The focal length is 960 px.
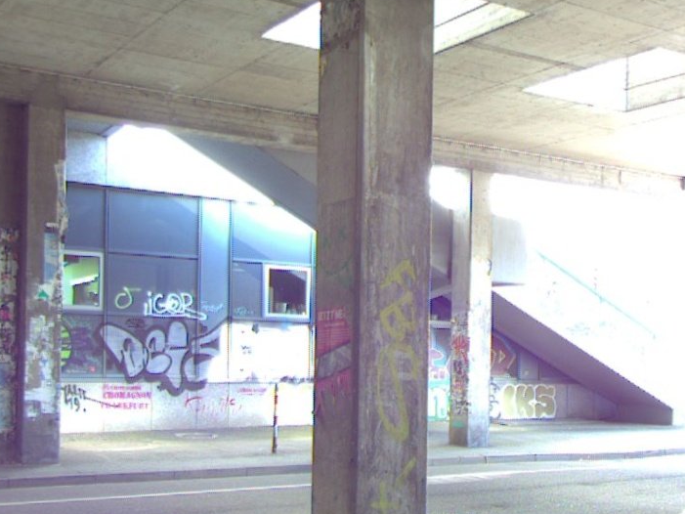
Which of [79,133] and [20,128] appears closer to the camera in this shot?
[20,128]

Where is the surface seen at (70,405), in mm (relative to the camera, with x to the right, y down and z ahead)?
(-4574, 2396, 16107)

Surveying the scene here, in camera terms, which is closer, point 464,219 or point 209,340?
point 464,219

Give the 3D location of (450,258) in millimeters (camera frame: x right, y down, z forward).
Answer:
(1834, 38, 16224)

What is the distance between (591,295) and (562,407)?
128 inches

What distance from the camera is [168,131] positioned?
622 inches

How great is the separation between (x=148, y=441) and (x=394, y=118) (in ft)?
33.2

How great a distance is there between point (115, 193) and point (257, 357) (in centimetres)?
383

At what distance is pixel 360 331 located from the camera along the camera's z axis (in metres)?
5.23

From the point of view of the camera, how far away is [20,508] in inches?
345

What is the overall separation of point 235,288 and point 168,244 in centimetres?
146

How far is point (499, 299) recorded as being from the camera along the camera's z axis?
1907 centimetres

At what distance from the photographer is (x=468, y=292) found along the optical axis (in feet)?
52.2

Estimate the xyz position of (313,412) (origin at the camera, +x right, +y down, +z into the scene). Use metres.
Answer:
(-0.16, 0.85, 5.43)

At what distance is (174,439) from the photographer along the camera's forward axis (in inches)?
580

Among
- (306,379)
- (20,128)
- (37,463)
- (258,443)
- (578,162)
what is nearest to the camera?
(306,379)

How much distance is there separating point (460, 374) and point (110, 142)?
7.04 meters

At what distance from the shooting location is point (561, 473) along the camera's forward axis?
39.1 ft

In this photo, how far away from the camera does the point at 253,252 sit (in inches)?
709

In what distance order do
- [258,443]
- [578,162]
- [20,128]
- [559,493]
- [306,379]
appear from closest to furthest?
[306,379], [559,493], [20,128], [258,443], [578,162]

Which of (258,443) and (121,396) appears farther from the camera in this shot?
(121,396)

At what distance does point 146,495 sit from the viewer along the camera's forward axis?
9737 millimetres

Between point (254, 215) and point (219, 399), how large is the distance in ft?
11.0
